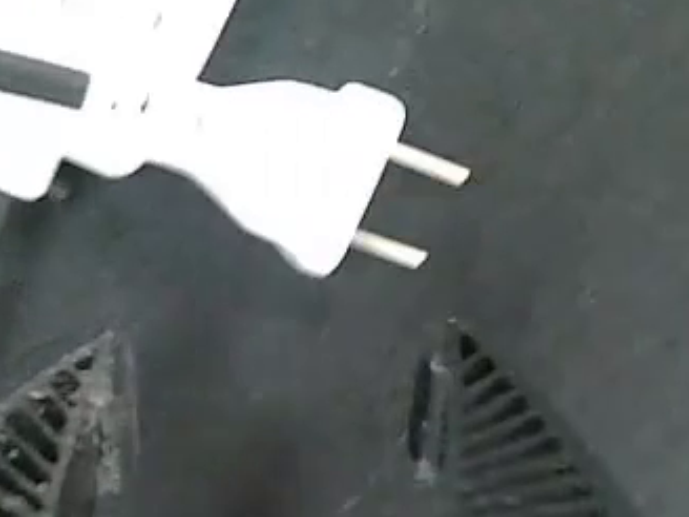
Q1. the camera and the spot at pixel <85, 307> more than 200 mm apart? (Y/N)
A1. N

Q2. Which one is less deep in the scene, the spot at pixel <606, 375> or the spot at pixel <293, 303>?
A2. the spot at pixel <293, 303>

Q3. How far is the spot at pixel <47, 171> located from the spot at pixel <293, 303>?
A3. 52 mm

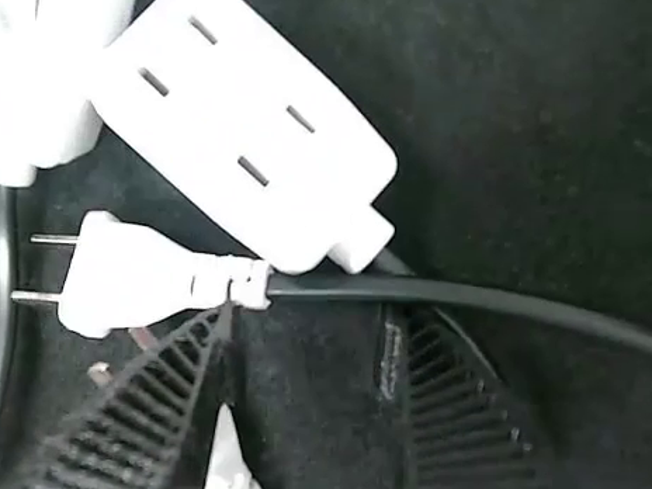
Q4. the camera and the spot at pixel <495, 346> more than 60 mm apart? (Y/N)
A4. Y

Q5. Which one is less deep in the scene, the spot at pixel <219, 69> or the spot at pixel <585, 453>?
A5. the spot at pixel <219, 69>

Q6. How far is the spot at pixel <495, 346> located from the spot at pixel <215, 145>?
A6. 66 mm

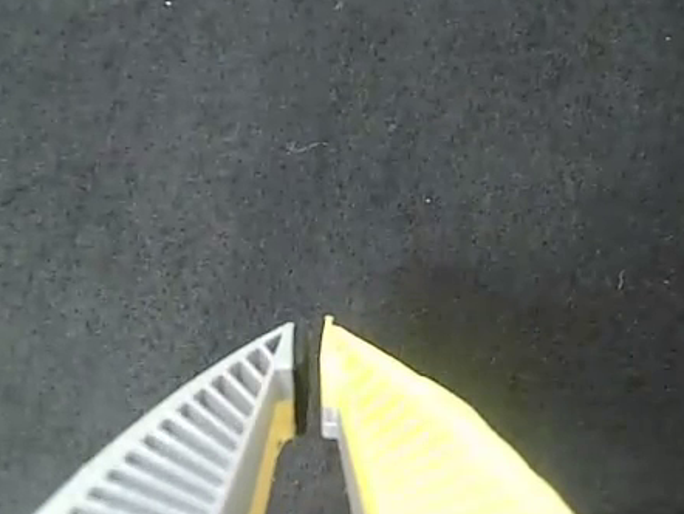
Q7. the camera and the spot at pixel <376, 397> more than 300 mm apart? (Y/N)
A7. N

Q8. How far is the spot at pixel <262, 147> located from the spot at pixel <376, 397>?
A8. 76 mm

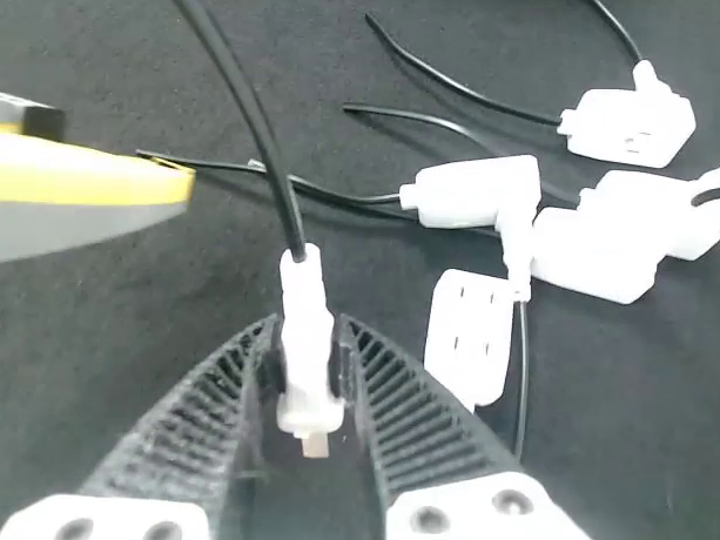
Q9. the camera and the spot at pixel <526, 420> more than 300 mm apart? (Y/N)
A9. N

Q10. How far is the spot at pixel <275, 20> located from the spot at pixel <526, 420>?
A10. 247 mm

